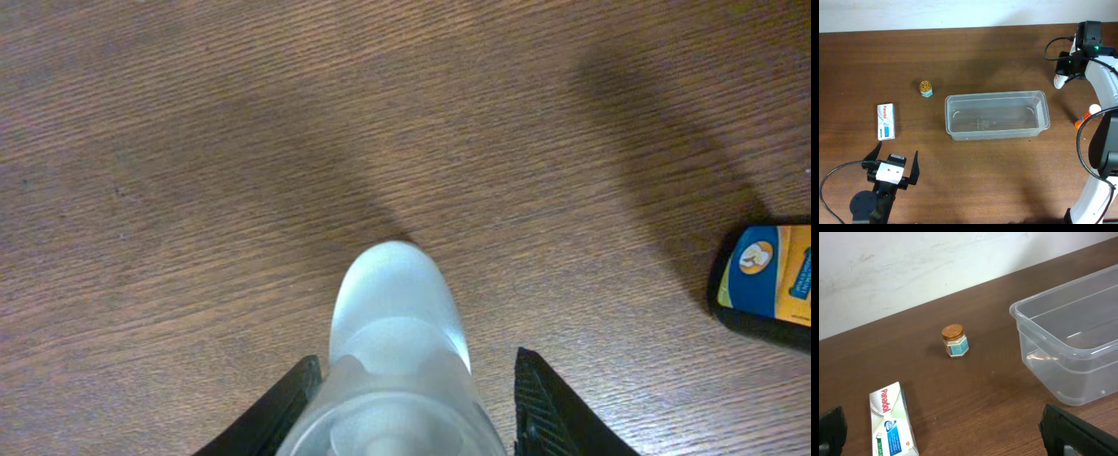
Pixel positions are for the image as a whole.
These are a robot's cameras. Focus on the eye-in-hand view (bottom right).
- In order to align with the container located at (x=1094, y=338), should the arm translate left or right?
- right
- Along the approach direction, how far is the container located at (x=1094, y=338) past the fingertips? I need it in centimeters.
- 23.0 cm
